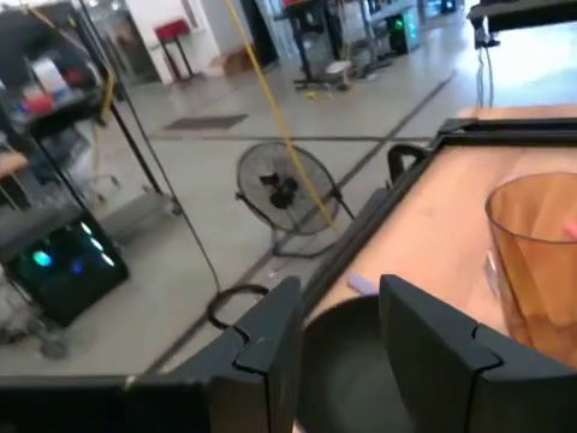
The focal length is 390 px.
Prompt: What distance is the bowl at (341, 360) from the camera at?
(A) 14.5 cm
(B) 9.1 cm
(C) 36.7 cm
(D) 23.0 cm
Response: (C) 36.7 cm

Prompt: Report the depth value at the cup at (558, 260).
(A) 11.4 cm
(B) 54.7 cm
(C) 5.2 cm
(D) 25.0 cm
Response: (D) 25.0 cm

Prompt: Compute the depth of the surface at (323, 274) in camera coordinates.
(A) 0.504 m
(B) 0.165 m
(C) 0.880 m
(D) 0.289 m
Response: (A) 0.504 m

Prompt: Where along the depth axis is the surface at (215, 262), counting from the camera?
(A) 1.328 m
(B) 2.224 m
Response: (B) 2.224 m

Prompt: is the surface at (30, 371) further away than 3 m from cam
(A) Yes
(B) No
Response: (B) No

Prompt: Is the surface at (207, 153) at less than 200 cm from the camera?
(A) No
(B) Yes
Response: (A) No

